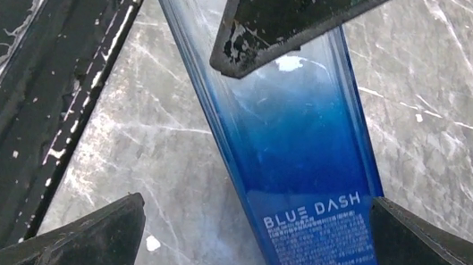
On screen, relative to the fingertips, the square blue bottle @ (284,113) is higher.
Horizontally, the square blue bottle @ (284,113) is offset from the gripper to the right.
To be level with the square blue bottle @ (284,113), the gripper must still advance 31 mm.
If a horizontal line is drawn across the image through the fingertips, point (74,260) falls below it.
